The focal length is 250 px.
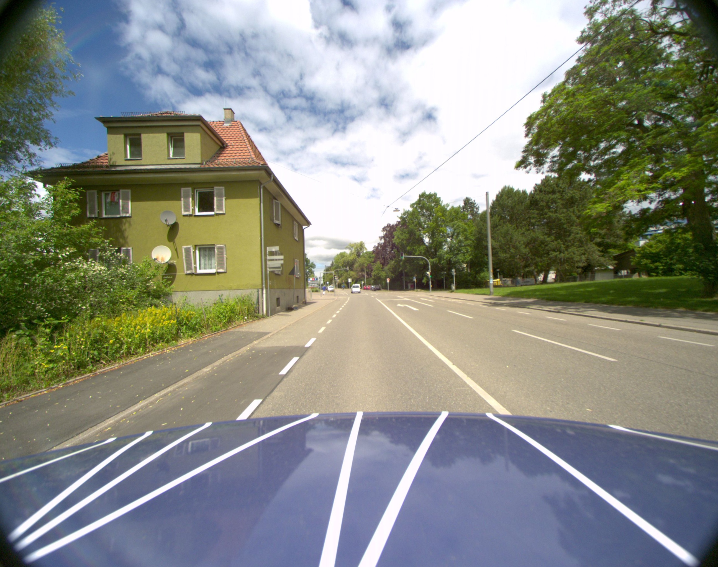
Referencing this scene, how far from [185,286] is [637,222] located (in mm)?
28092

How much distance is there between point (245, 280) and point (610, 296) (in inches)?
836

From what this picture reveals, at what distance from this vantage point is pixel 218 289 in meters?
11.8

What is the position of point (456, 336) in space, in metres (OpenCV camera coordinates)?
(2.92, 1.52, 7.63)

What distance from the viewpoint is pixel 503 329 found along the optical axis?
8635 millimetres

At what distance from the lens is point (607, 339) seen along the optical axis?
682 cm

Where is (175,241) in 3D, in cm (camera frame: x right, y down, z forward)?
(-866, -212, 1179)

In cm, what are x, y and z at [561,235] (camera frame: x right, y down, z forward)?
(2730, -687, 3414)

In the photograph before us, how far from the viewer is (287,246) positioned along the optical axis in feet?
52.5

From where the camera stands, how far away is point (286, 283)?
1571 centimetres

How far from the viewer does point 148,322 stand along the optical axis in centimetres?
630

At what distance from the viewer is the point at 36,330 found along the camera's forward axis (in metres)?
5.15

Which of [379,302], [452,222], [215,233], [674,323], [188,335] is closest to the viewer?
[188,335]

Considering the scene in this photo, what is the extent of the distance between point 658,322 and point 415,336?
28.4 feet

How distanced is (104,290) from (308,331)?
6.10 metres

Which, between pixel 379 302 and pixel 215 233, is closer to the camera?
pixel 215 233

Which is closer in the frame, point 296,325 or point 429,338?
point 429,338

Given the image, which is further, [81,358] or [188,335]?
[188,335]

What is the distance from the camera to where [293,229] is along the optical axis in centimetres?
1757

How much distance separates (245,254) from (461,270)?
42.2m

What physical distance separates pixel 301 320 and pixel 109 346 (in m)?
7.40

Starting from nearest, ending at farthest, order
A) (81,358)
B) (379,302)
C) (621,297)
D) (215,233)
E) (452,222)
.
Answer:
(81,358) < (215,233) < (621,297) < (379,302) < (452,222)

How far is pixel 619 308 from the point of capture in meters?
11.9
